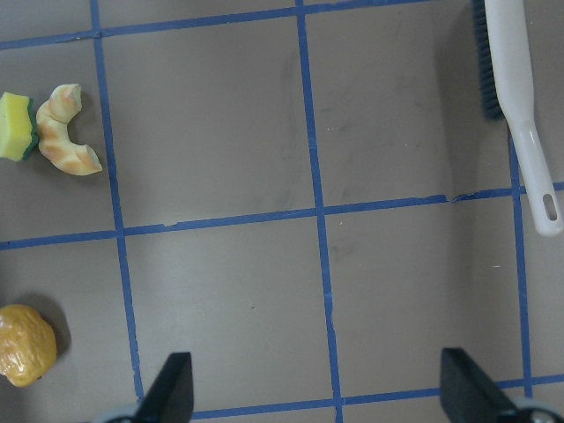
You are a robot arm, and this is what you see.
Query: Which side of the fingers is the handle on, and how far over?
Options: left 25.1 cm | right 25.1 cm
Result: right 25.1 cm
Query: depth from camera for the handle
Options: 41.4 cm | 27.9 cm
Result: 41.4 cm
